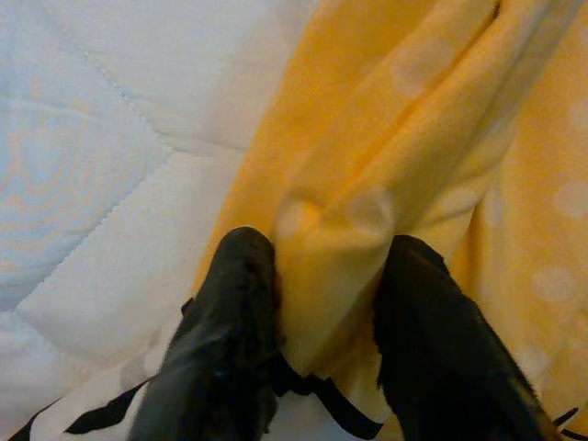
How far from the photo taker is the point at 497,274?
104mm

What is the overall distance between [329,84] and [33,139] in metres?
0.10

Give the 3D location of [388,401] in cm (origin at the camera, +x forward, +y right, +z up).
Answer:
(7.3, 1.8, -3.6)

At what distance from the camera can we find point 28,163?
0.402ft

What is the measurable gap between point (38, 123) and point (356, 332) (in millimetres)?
122

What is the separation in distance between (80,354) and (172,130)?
80 millimetres

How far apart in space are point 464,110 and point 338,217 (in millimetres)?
34

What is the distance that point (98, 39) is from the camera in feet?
0.44

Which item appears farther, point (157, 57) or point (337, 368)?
point (157, 57)

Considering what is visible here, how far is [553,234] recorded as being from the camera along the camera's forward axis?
106mm

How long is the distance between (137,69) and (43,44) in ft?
0.12

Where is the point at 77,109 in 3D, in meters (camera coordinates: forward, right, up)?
(0.126, -0.074, 0.036)

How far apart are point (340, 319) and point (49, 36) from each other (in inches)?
5.65

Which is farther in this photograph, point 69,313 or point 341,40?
point 69,313

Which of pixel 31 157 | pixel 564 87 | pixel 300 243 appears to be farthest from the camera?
pixel 31 157

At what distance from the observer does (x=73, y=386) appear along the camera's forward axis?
11.8cm

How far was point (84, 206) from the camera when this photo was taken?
4.86 inches

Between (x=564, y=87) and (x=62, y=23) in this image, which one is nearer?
(x=564, y=87)

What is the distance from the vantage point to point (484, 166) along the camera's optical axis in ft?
0.32

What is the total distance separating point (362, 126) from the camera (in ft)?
0.27

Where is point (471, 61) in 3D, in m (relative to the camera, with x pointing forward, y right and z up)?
(0.076, 0.036, 0.032)

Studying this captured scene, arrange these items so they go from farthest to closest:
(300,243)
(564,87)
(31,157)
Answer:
(31,157) → (564,87) → (300,243)

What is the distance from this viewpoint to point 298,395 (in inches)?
3.77
